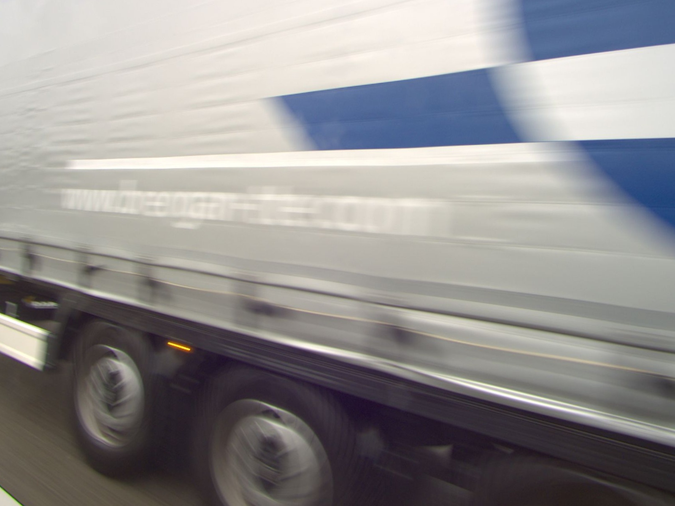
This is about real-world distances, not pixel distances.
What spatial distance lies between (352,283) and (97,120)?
2.16 metres

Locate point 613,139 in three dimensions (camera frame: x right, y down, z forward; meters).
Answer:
(0.81, -0.32, 1.28)

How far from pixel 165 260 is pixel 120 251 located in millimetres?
398

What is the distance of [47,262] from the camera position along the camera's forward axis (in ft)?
9.24

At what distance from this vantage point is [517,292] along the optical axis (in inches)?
58.2

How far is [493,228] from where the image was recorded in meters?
1.42

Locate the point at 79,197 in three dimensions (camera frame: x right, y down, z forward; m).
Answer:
(-1.73, -0.36, 2.70)

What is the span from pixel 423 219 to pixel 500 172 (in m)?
0.30

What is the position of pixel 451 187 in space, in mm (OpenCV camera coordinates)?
(418, -231, 1566)

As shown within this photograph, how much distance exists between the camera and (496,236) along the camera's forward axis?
1437 mm

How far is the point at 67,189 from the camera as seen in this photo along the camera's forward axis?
2.69m

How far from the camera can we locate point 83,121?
277 cm

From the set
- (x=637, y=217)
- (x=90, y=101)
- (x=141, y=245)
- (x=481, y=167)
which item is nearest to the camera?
(x=637, y=217)

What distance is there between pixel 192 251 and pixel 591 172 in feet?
5.58

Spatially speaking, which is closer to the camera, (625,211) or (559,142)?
(625,211)

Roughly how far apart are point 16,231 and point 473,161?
11.1ft

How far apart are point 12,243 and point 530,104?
11.5 ft

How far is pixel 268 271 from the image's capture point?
1.83 metres

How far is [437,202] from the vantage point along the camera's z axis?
1592 mm

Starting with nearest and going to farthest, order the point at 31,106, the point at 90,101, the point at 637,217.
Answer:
1. the point at 637,217
2. the point at 90,101
3. the point at 31,106

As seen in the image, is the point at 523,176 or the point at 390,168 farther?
the point at 390,168

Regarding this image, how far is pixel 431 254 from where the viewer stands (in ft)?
5.27

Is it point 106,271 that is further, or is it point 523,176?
point 106,271
